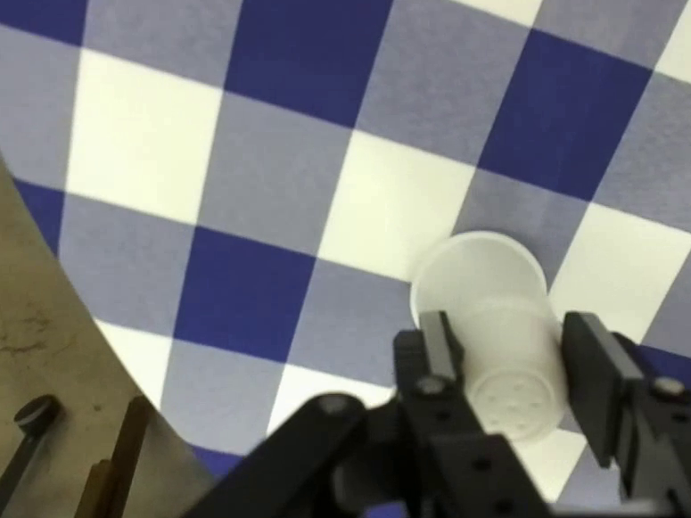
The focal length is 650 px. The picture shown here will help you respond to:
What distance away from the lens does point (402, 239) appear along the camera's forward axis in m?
0.223

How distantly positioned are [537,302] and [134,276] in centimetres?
13.5

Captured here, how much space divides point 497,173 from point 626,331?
0.082 m

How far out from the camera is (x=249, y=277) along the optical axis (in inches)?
9.00

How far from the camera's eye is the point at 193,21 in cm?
19.6

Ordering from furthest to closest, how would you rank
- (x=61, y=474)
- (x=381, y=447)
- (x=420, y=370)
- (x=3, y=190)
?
(x=61, y=474) → (x=3, y=190) → (x=420, y=370) → (x=381, y=447)

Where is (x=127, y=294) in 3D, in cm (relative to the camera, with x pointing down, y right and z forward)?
(1.2, -7.5, 23.1)

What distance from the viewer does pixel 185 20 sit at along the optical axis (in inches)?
7.71

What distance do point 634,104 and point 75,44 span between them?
0.560 feet

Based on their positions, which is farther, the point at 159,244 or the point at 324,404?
the point at 159,244

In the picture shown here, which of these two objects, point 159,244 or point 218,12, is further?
point 159,244

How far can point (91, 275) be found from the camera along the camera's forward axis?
228mm

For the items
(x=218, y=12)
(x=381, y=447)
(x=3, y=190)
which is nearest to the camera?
(x=381, y=447)

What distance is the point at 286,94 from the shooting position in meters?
0.204

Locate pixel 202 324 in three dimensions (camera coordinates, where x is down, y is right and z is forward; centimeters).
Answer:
(2.4, -5.1, 23.6)

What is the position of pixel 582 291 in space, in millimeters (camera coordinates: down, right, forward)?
(12, 86, 231)

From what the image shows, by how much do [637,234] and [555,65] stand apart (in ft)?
0.220

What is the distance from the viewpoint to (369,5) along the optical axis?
0.194m

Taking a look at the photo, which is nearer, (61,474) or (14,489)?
(14,489)

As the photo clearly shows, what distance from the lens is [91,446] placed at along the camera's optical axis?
4.232 feet

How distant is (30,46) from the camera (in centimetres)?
19.9

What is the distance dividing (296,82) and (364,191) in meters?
0.040

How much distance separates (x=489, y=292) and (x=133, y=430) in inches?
43.29
